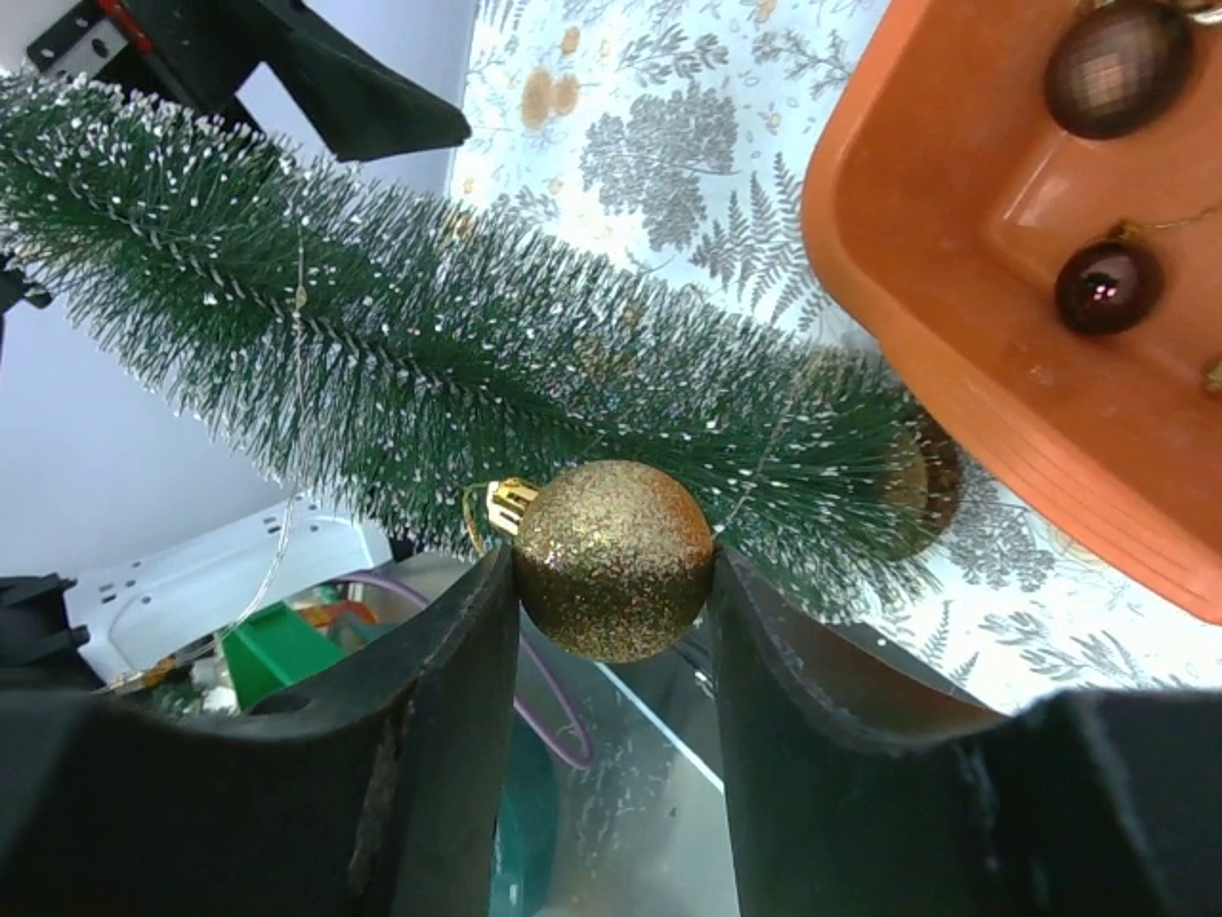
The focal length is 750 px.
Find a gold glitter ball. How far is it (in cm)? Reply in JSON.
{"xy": [615, 558], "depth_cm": 13.5}
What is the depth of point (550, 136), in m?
0.59
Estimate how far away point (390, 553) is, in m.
0.55
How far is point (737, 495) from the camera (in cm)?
25.1
